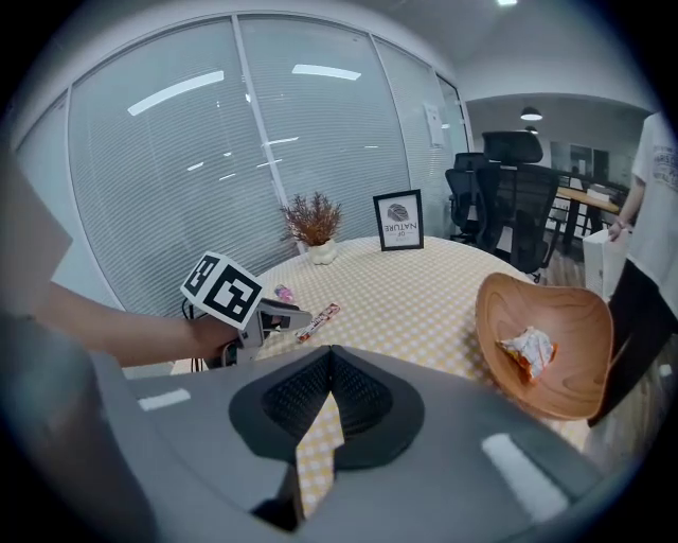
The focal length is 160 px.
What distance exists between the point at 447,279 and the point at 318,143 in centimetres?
92.6

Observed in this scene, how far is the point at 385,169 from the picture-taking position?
1.052m

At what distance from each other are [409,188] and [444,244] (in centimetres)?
99.0

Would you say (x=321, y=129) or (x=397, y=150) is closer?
(x=321, y=129)

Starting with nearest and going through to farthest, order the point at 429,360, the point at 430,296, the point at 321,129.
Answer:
1. the point at 429,360
2. the point at 430,296
3. the point at 321,129

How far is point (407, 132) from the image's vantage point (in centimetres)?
105.1

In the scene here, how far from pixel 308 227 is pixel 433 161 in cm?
167.5

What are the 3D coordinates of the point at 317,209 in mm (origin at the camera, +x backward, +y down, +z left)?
(-515, -198, 68)

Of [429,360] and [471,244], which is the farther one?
[471,244]

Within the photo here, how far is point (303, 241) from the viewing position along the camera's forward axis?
584 mm

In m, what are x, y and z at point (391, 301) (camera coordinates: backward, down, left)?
(-0.353, 0.077, -0.124)

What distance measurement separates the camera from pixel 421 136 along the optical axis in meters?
1.145

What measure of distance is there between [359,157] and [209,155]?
0.864 metres

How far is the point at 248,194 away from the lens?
691 millimetres

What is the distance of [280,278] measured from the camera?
613mm

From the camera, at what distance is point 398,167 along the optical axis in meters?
1.113

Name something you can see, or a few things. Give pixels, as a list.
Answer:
- crumpled wrapper (525,349)
- wooden bowl (546,345)

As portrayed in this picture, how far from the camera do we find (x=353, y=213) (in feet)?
3.361
